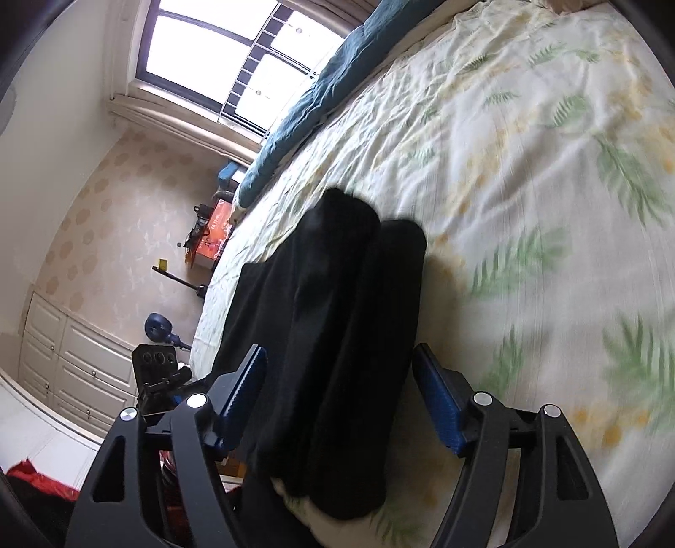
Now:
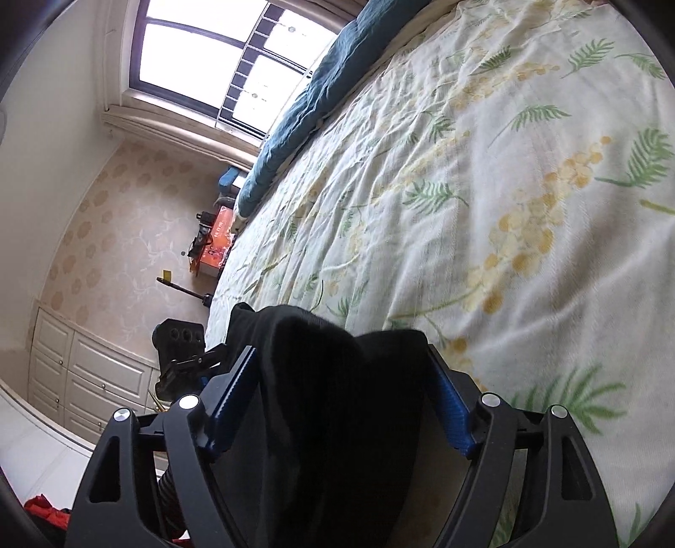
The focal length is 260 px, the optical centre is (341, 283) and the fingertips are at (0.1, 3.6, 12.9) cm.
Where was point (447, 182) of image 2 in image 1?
[432, 147]
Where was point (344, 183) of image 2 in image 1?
[349, 161]
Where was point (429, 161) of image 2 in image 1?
[420, 136]
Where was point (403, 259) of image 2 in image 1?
[399, 199]
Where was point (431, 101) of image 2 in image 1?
[424, 96]
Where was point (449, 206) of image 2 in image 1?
[433, 160]
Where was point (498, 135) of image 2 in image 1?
[470, 114]
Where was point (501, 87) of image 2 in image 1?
[476, 83]
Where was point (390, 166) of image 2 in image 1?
[388, 144]
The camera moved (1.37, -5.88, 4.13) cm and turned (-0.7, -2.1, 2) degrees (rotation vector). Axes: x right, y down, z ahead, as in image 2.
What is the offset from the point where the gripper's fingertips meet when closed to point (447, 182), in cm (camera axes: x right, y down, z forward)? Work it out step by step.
Match in image 1: (432, 147)
Lens distortion: too large to triangulate
Depth by eye: about 14.8 cm
Right of the camera: about 6.9 cm
Down from the camera: about -6.5 cm
From the fingertips = (right, down, depth) - fingertips = (6.9, -6.5, 14.8) - (0.1, 3.6, 12.9) = (6.8, -10.1, 1.9) cm
Would closing now pinch that exact spot? no
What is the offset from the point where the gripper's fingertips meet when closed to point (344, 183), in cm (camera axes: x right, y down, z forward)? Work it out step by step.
Match in image 1: (349, 161)
Lens distortion: too large to triangulate
Depth by eye: about 30.6 cm
Right of the camera: about 0.4 cm
Down from the camera: about -12.4 cm
From the fingertips = (right, down, depth) - fingertips = (0.4, -12.4, 30.6) - (0.1, 3.6, 12.9) = (0.3, -16.0, 17.7) cm
Would closing now pinch that exact spot? no
